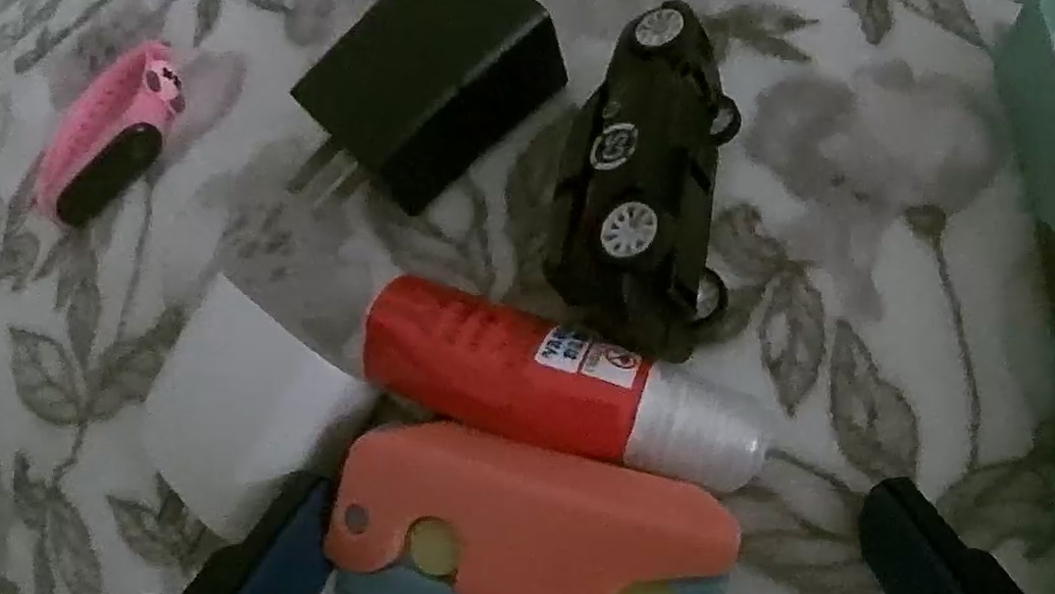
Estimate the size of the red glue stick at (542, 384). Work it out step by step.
Real size: about 7.6 cm
Edge pixels: (366, 321), (761, 464)
Apparent size = sqrt((761 - 366)^2 + (464 - 321)^2) = 420 px
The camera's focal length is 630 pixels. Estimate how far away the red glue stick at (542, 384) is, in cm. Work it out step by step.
Distance from the camera = focal length * real size / apparent size = 630 * 7.6 / 420 = 11.4 cm
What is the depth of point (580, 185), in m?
0.115
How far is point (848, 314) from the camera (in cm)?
12.6
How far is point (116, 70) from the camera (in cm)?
16.3
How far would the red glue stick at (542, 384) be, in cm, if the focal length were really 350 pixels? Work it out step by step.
Distance from the camera = focal length * real size / apparent size = 350 * 7.6 / 420 = 6.3 cm
